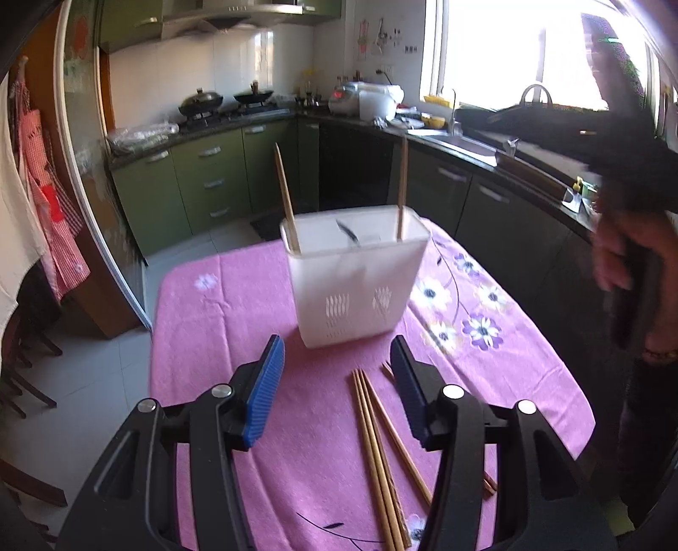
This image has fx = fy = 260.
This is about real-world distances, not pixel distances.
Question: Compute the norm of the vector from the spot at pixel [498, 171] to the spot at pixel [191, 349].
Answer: 100.0 cm

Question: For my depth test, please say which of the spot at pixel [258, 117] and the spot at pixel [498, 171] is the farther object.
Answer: The spot at pixel [258, 117]

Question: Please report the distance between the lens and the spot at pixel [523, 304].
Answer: 80.8 cm

